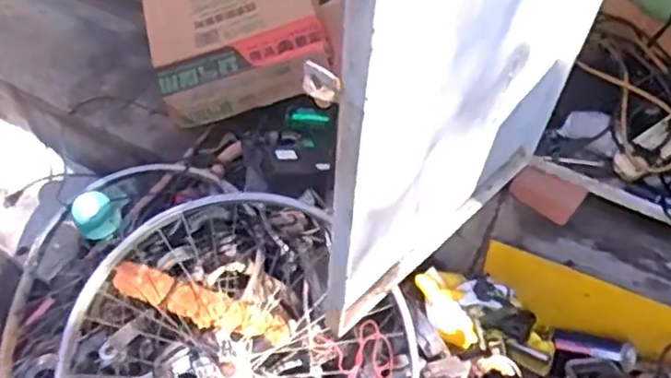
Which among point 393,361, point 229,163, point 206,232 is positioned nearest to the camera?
point 393,361

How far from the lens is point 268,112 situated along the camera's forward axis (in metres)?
1.624

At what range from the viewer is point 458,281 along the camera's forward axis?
134.9 centimetres

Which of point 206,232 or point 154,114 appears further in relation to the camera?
point 154,114

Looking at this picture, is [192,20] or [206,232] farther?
[192,20]

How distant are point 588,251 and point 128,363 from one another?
2.809 feet

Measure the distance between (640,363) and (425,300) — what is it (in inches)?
16.15

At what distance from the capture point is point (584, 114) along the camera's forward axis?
1.138 m

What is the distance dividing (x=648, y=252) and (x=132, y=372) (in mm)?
934

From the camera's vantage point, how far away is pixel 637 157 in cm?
109.3

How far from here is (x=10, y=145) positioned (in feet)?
6.198

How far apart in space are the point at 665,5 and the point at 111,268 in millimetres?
1111

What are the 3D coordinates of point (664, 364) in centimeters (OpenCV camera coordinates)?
(59.9, 32.0, 121.1)

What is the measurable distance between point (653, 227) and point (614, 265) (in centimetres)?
9.8

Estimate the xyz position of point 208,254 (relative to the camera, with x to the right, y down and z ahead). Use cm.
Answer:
(-26.1, 13.5, 136.6)

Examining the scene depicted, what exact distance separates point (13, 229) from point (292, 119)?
0.787m

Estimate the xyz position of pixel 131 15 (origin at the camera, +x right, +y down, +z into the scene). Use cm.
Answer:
(-56.7, -48.2, 184.6)

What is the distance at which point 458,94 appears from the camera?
0.738 metres

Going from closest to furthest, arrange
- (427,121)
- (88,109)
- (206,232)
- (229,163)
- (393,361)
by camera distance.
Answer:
(427,121)
(393,361)
(206,232)
(229,163)
(88,109)

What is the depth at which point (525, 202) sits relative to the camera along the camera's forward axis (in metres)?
1.168

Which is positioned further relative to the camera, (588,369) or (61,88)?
(61,88)

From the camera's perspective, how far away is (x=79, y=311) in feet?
3.928

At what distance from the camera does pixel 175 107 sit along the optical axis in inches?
61.38
